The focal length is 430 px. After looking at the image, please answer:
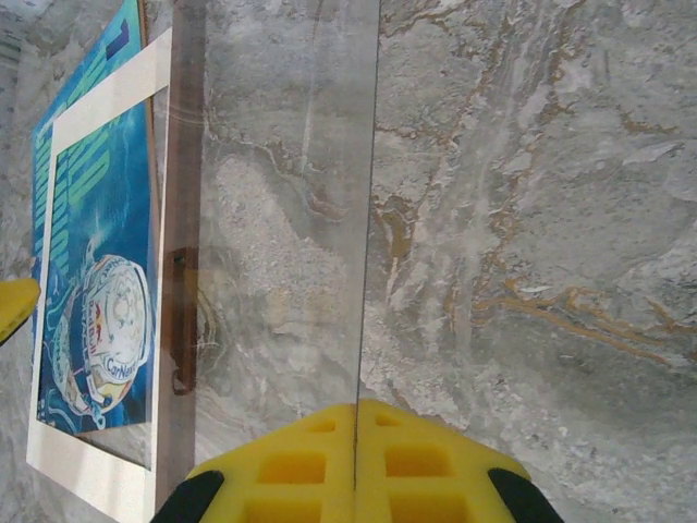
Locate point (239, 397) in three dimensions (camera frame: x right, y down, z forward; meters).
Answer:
(-0.068, 0.083, 0.260)

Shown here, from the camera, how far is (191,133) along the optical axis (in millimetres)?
323

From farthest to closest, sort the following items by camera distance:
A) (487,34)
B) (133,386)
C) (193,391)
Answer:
(133,386) → (193,391) → (487,34)

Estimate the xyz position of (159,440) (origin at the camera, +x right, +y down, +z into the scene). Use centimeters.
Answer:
(-13.8, 13.0, 30.7)

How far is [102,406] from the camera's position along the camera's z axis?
1.212ft

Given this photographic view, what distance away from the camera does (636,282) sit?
0.139m

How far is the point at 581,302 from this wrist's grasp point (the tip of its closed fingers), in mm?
100

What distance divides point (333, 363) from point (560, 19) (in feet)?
0.585

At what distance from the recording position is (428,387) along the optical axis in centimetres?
18.2

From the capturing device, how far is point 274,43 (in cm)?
26.9

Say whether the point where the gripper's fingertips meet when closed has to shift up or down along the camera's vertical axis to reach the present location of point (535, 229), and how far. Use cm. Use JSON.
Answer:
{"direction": "up", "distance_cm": 4.8}

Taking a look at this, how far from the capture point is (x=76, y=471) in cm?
39.0

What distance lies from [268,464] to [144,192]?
13.47 inches

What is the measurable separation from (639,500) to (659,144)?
0.115 meters

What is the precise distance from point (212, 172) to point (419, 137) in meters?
0.165

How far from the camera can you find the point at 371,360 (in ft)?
0.662

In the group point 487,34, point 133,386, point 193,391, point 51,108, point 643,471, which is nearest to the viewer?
point 643,471

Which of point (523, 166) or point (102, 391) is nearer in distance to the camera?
point (523, 166)

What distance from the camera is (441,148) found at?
0.620ft

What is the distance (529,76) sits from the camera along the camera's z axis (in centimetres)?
16.7

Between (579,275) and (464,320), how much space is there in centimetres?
4.7

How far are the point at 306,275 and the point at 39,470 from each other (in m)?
0.432

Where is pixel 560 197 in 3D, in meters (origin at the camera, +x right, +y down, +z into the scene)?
(0.078, -0.024, 0.156)

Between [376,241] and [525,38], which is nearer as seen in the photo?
[525,38]

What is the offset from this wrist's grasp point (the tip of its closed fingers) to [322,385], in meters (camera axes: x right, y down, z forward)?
(-0.015, 0.028, 0.126)

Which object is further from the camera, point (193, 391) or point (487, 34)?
point (193, 391)

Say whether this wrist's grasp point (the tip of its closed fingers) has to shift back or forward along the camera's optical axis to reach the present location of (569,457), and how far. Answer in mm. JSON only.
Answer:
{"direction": "forward", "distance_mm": 53}
